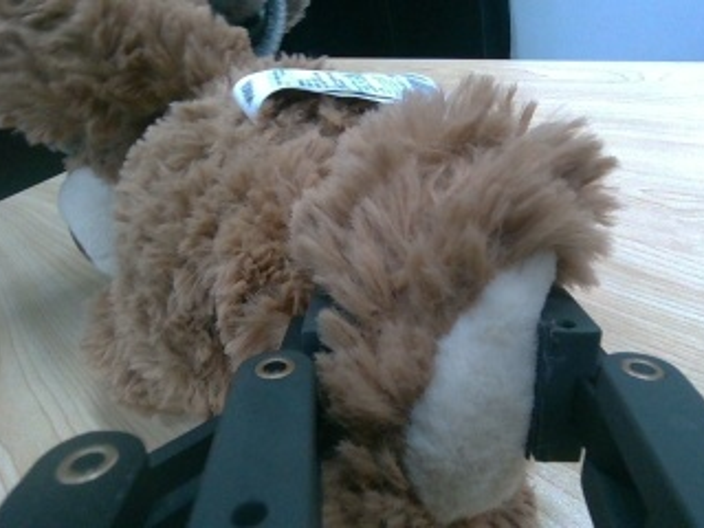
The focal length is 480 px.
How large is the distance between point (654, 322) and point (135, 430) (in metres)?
0.216

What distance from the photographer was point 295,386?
0.070 metres

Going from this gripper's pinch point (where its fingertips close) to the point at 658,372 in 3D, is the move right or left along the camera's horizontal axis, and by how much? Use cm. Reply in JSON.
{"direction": "right", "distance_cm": 2.9}

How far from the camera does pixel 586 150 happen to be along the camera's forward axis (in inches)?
3.28

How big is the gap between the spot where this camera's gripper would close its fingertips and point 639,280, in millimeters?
140

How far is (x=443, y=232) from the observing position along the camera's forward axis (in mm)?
79

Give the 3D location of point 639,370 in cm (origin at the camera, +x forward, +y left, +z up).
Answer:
(7.0, -4.4, -1.6)

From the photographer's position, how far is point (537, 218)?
0.079 m

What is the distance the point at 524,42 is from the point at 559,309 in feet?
6.209

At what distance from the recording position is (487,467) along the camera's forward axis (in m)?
0.078

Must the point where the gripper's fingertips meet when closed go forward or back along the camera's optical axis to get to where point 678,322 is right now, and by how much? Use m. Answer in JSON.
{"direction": "forward", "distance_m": 0.065}

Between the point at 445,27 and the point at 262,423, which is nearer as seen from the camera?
the point at 262,423

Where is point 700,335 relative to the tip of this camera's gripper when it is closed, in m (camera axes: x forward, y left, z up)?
(0.057, -0.113, -0.018)

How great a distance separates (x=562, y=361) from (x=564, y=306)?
1.1 centimetres

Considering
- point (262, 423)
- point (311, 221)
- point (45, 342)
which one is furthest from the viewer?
point (45, 342)

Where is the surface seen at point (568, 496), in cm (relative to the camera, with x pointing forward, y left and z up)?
(13.7, -6.5, -6.9)

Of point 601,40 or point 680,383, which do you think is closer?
point 680,383

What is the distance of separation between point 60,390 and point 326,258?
0.697 ft

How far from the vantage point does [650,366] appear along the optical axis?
70 mm

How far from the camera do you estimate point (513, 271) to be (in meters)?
0.079

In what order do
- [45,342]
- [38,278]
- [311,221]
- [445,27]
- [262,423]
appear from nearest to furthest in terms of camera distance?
[262,423] < [311,221] < [45,342] < [38,278] < [445,27]

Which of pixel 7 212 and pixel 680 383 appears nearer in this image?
pixel 680 383

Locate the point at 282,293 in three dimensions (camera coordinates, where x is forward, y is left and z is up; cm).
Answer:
(10.5, 1.5, -0.6)

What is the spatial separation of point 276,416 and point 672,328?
0.174 m

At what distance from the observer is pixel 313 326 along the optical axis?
83mm

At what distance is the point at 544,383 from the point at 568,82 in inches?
16.15

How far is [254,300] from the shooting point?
110 millimetres
